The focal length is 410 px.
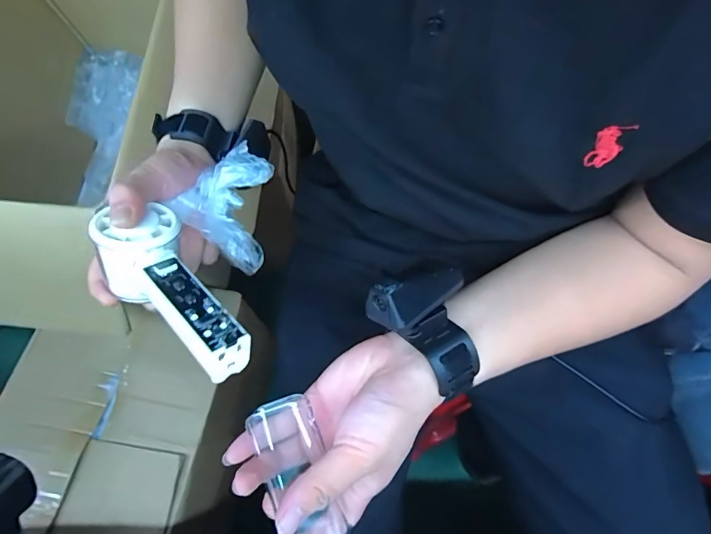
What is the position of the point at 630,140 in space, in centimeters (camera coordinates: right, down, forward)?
(14.6, -6.7, 21.8)

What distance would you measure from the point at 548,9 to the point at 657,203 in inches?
6.55

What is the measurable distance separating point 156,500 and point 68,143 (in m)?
0.819

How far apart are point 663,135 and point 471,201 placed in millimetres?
136

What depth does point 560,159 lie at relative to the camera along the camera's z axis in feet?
0.826

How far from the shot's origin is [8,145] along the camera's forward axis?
81.1cm

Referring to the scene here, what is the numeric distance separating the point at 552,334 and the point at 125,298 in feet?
1.037

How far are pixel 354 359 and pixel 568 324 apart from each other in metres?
0.158

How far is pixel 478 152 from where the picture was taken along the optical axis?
276mm

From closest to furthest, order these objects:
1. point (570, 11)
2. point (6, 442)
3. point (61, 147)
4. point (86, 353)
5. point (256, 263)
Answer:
point (570, 11), point (256, 263), point (6, 442), point (86, 353), point (61, 147)

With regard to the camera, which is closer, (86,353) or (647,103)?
(647,103)

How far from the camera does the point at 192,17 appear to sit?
396 mm

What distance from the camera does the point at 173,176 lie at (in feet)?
1.080

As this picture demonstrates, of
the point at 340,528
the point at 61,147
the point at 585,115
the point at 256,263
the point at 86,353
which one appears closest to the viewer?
the point at 585,115

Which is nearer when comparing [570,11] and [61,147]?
[570,11]

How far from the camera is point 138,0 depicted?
0.818 metres

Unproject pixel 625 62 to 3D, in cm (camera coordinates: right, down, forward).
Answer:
(12.2, -9.3, 18.6)

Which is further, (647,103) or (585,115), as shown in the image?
(585,115)

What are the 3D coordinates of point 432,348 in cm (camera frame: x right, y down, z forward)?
(5.0, 5.3, 26.8)

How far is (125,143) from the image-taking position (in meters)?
0.451

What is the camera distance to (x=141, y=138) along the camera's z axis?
1.529 feet

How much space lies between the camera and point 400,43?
239 mm

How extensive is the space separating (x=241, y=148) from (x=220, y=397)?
0.525 meters
